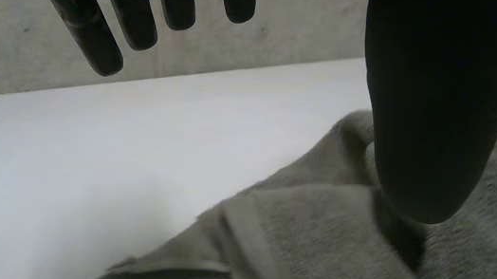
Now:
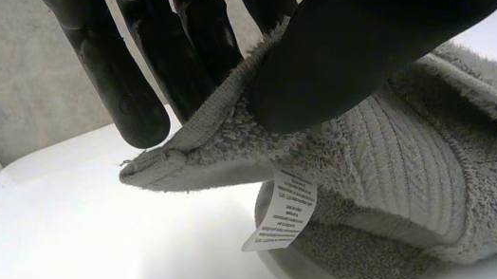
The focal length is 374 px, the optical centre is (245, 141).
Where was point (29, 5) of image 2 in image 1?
out of view
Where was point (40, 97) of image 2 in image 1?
out of view
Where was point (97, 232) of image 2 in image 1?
out of view
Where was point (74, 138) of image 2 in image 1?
out of view
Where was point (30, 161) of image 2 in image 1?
out of view
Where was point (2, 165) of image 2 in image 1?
out of view
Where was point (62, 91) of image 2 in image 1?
out of view
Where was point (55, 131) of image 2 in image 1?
out of view
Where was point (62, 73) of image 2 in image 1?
out of view
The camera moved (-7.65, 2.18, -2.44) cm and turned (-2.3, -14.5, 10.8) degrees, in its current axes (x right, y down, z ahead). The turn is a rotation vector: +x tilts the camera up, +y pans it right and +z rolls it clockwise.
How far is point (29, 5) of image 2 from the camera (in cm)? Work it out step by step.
Same point in image 1: out of view, so can't triangulate
Estimated depth ≈ 61.1 cm
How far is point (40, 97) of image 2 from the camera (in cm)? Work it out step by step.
Same point in image 1: out of view, so can't triangulate
Estimated depth ≈ 67.0 cm
